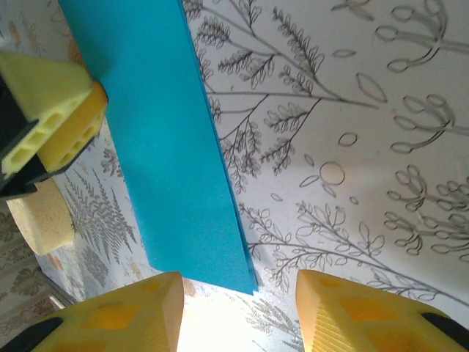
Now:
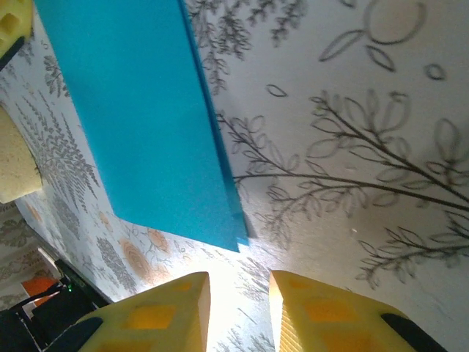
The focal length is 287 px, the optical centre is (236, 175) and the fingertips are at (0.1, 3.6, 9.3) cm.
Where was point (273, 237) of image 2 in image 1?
[277, 284]
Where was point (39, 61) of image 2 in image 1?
[98, 150]
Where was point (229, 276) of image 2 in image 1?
[246, 314]
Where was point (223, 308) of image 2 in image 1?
[240, 341]
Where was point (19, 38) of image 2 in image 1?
[90, 138]
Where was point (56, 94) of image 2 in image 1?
[109, 174]
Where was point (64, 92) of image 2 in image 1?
[117, 173]
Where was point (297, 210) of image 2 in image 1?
[292, 266]
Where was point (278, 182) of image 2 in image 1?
[279, 248]
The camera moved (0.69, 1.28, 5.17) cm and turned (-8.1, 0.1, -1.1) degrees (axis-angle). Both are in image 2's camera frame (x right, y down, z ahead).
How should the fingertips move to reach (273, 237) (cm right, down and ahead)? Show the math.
In image 1: (277, 284)
Lens distortion: small
With the camera's turn undone = (277, 284) rotated by (8.1, -0.1, 1.1) degrees = (273, 240)
Parallax in y = 240 - 237 = 3 px, too small to triangulate
Depth by eye ≈ 9.4 cm
Right of the camera = (x - centre x) · depth / focal length = (273 - 236) · 9.4 / 287 = 1.2 cm
Down from the camera = (y - centre y) · depth / focal length = (237 - 175) · 9.4 / 287 = 2.0 cm
Offset = (right, down, depth) - fingertips = (1.2, 2.0, 9.4) - (0.1, 3.6, 9.3) = (1.1, -1.6, 0.1) cm
Between the fingers? maybe
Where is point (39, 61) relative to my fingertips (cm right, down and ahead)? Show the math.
In image 1: (98, 150)
Lens distortion: small
With the camera's turn undone = (98, 150) rotated by (8.1, -0.1, 1.1) degrees = (95, 106)
Parallax in x = 95 - 39 = 56 px
Pixels from centre = 95 - 236 = -141 px
Depth = (focal length · move right - pixels from centre · move ahead) / parallax = (287 · 0.69 - (-141) · 5.17) / 56 = (198.03 - (-728.97)) / 56 = 927 / 56 = 16.6 cm
Right of the camera ≈ -11.6 cm
Down from the camera ≈ -6.7 cm
Offset = (right, down, depth) - fingertips = (-11.6, -6.7, 16.6) - (0.1, 3.6, 9.3) = (-11.7, -10.3, 7.3) cm
Between the fingers? no
